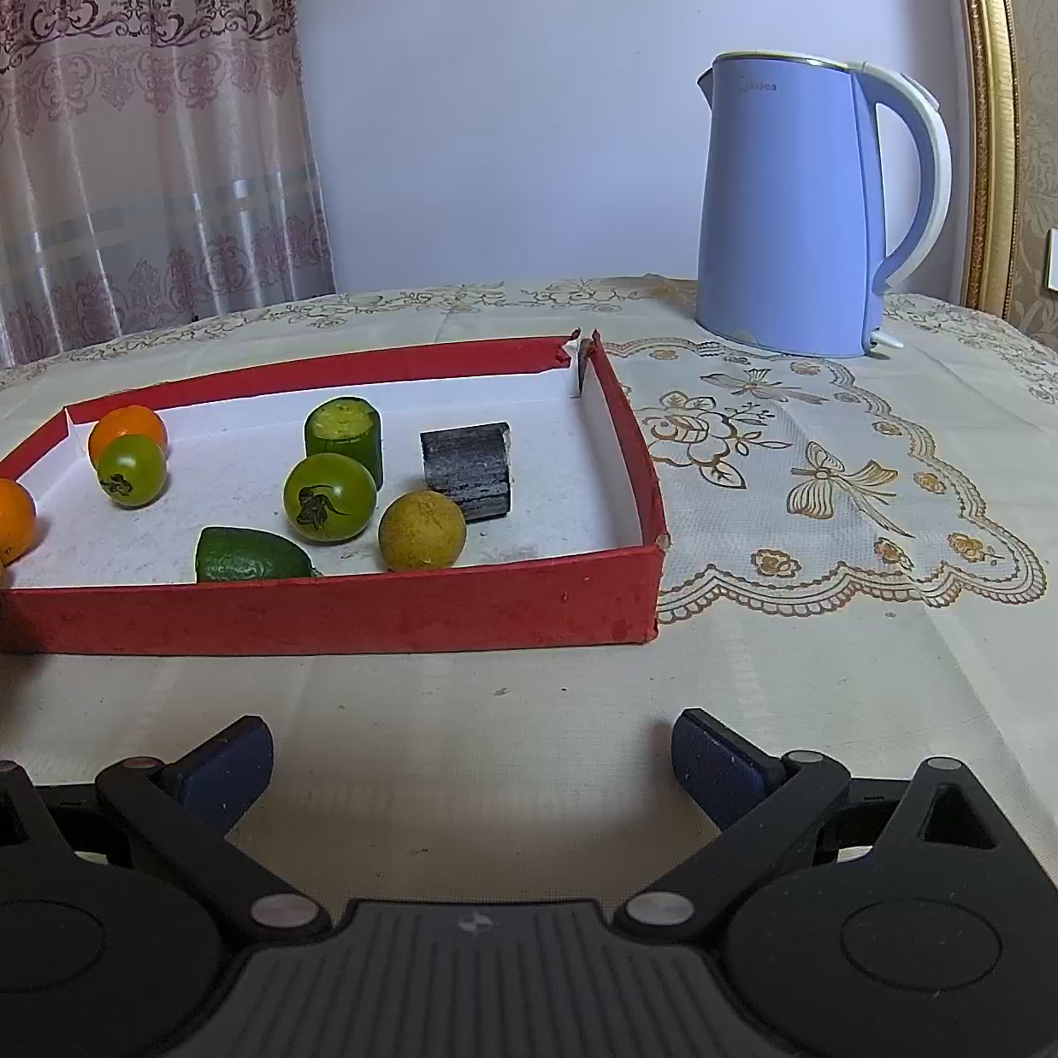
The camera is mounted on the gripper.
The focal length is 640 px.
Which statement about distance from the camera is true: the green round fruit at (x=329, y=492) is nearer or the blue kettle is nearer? The green round fruit is nearer.
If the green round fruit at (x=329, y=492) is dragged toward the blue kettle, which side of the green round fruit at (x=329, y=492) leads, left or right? Right.
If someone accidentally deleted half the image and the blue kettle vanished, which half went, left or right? Right.
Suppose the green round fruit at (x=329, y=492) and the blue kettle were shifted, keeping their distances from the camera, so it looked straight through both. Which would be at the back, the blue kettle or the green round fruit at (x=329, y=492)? The blue kettle.
